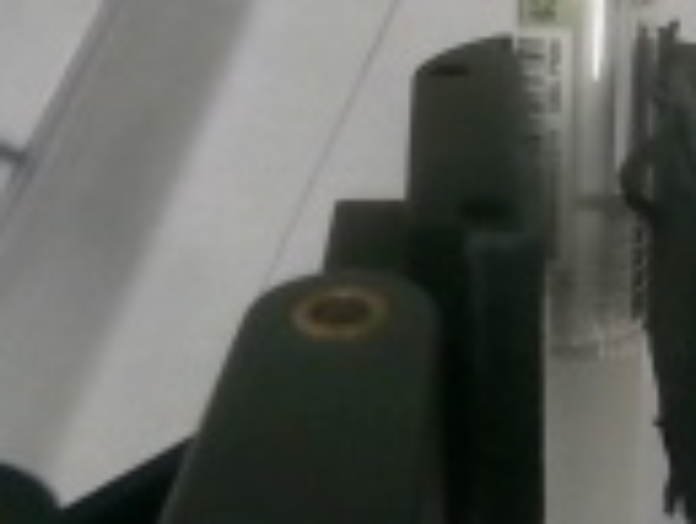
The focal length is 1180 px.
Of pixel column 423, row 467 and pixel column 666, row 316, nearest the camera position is pixel column 423, row 467.
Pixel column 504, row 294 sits 8.2 cm from the camera.
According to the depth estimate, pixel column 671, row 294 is 9.1 cm from the camera.
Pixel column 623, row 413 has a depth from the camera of 9.9 cm.
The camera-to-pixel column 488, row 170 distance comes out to 8.9 cm.
